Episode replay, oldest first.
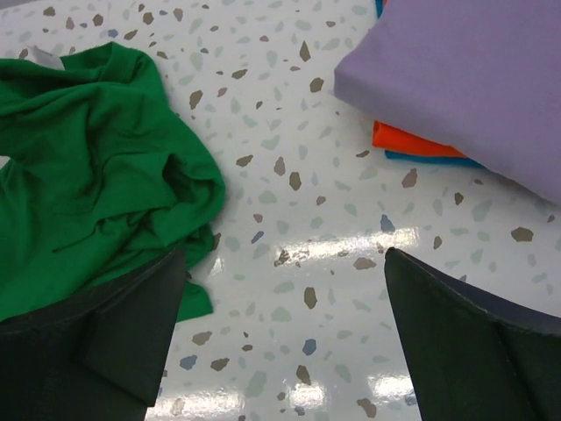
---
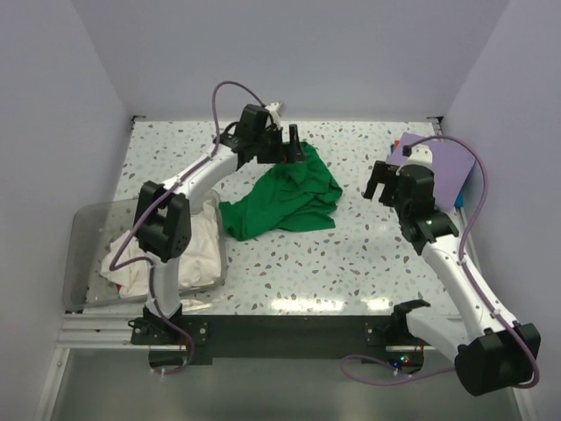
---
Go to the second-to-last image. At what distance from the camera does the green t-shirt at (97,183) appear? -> 34.5cm
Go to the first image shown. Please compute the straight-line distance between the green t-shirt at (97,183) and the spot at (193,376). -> 21.5cm
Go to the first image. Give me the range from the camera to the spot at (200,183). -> 34.9cm
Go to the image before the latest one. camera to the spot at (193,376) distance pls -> 33.4cm
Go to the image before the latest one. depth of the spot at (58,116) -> 31.8cm
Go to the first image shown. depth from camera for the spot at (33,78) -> 33.4cm
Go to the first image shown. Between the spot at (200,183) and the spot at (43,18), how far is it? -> 35.2cm
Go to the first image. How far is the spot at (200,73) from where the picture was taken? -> 40.5cm
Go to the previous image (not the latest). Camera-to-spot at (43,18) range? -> 45.8cm
